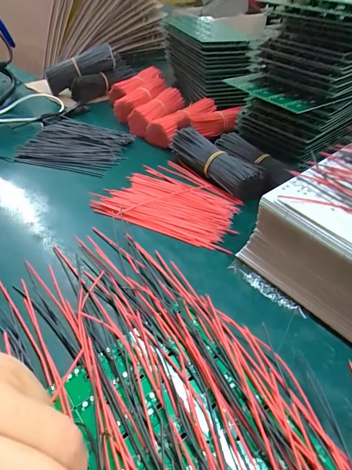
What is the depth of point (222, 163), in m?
0.34
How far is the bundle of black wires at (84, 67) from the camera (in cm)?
50.6
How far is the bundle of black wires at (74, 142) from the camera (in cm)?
39.4
